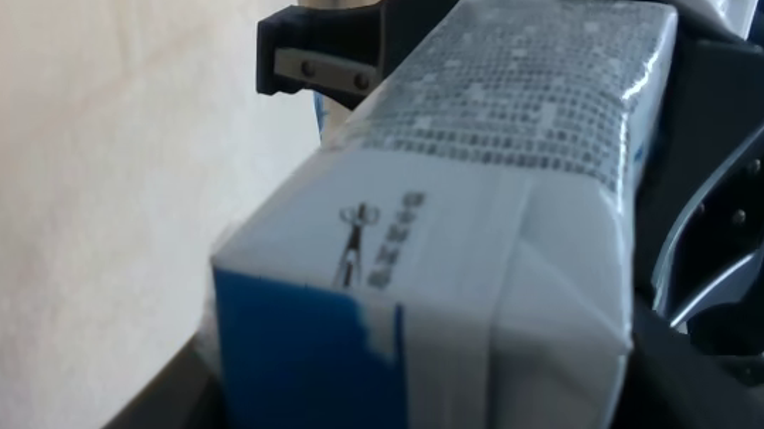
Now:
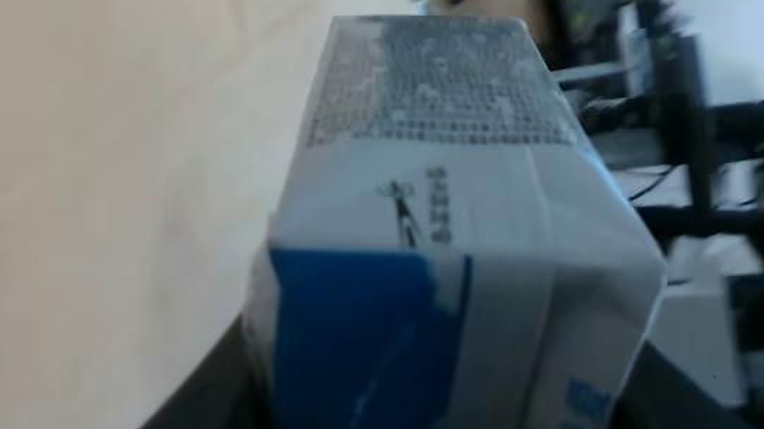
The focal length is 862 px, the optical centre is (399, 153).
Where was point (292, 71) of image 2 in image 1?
[178, 101]
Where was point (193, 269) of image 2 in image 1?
[56, 317]
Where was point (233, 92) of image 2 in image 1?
[112, 121]
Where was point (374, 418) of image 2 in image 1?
moved
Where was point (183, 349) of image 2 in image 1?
[40, 407]
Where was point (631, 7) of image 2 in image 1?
hidden
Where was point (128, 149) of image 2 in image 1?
out of view
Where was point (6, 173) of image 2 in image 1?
out of view
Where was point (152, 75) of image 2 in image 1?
[21, 99]
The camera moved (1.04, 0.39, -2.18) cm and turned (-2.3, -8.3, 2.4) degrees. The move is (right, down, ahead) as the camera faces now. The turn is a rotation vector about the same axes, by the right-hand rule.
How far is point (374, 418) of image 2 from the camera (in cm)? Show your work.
Match in image 1: it moved, so can't triangulate
Estimated depth: about 8.3 cm
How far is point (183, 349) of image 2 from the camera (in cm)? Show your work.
Match in image 1: (40, 407)
Lens distortion: small
Without the rotation = (40, 407) rotated by (2.3, 8.3, -2.4) degrees = (192, 370)
Parallax in y = 370 - 349 = 21 px
Pixels from centre = 370 - 153 = 217 px
Depth = (focal length * move down - pixels from centre * move ahead) / parallax = (862 * 0.39 - 217 * (-2.18)) / 21 = (336.18 - (-473.06)) / 21 = 809.24 / 21 = 38.5 cm
